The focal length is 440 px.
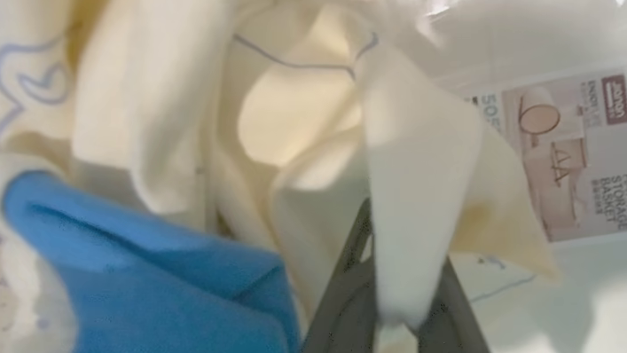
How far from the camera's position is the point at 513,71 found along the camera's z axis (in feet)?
0.442

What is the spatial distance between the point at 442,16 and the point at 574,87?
5.0 cm

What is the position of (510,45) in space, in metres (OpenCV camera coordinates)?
(0.065, -0.043, 0.133)

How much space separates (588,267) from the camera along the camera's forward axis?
140 millimetres

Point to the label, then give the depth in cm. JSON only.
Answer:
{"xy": [576, 158], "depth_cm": 13.4}

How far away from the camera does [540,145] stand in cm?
13.7

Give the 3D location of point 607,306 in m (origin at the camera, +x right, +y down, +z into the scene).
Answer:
(0.104, 0.047, 0.141)

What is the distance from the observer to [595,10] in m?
0.120

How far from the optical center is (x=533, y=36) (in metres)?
0.130

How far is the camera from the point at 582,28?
124 mm

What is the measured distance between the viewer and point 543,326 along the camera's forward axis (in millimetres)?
151

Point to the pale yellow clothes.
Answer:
(144, 37)

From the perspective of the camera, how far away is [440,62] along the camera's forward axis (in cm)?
14.2
